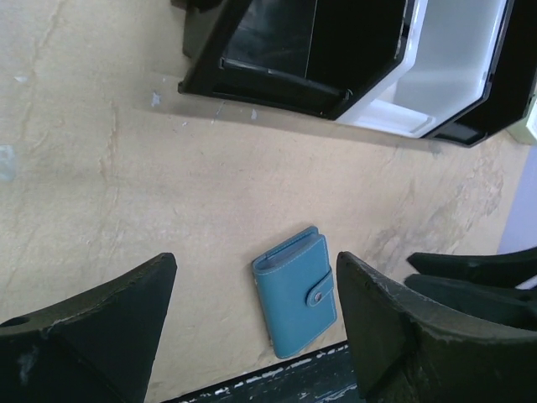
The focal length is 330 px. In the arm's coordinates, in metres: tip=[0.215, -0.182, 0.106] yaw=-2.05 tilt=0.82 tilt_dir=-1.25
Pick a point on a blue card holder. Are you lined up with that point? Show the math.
Blue card holder: pixel (294, 272)
Spot straight below the gripper: (175, 209)
Gap right in the image ≈ 0.088 m
Gap up in the image ≈ -0.066 m
Image right, in the arm's axes = (cos(yaw), sin(yaw)) = (cos(-2.05), sin(-2.05)) = (-0.461, -0.887)
Image up, in the arm's axes = (-sin(yaw), cos(yaw)) = (0.887, -0.461)
Move = gap right × image right + gap up × image up = 0.088 × (-0.461, -0.887) + (-0.066) × (0.887, -0.461) = (-0.099, -0.048) m
New position = tip + move = (0.215, -0.182) + (-0.099, -0.048) = (0.116, -0.230) m
Distance to move = √((-0.099)² + (-0.048)²) = 0.110 m
Lined up (within 0.02 m)? 0.110 ≥ 0.02, so no
